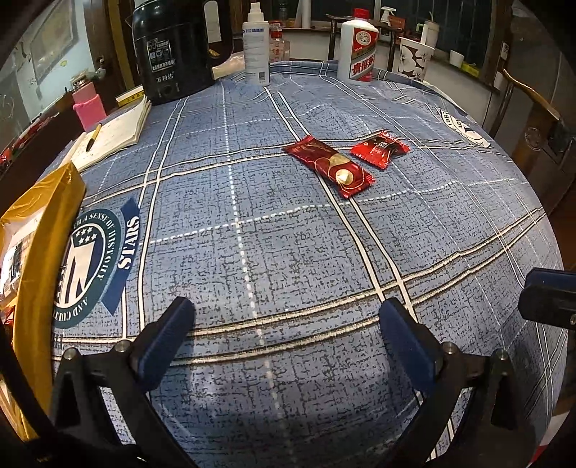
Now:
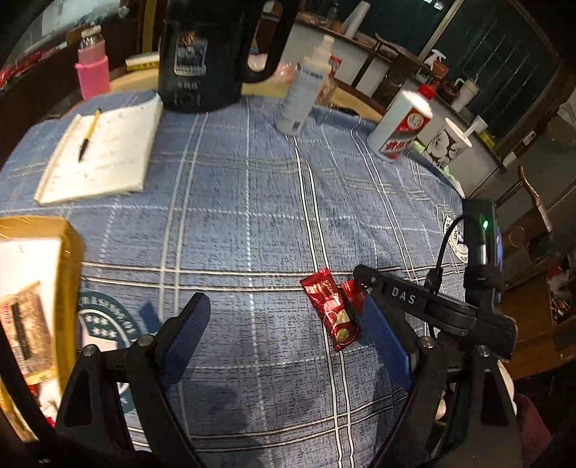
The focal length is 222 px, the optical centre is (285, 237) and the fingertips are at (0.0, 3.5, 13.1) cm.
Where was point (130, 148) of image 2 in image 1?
[126, 127]
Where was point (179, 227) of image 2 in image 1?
[165, 148]
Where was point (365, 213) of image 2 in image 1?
[345, 109]
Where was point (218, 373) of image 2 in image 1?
[188, 240]
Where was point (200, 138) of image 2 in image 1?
[183, 106]
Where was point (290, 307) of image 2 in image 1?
[273, 164]
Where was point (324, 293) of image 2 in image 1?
[309, 148]
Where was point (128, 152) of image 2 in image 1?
[125, 129]
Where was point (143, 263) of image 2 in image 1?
[131, 176]
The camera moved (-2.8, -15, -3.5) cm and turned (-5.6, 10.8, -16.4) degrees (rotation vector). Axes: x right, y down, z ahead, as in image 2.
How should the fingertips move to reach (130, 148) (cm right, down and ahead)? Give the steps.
Match in image 1: (126, 127)
Lens distortion: too large to triangulate
Depth by eye ≈ 21.6 cm
Right of the camera ≈ -20.1 cm
Down from the camera ≈ -11.5 cm
From the fingertips = (right, down, depth) - fingertips = (-20.1, -11.5, 21.6) - (0.0, 3.5, 13.1) = (-20.1, -15.0, 8.5) cm
If I closed now, would that point be between the fingertips? no
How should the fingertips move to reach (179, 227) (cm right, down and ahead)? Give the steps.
Match in image 1: (165, 148)
Lens distortion: too large to triangulate
Depth by eye ≈ 20.7 cm
Right of the camera ≈ -10.8 cm
Down from the camera ≈ -1.0 cm
From the fingertips = (right, down, depth) - fingertips = (-10.8, -1.0, 20.7) - (0.0, 3.5, 13.1) = (-10.8, -4.5, 7.6) cm
If I closed now, would that point be between the fingertips? no
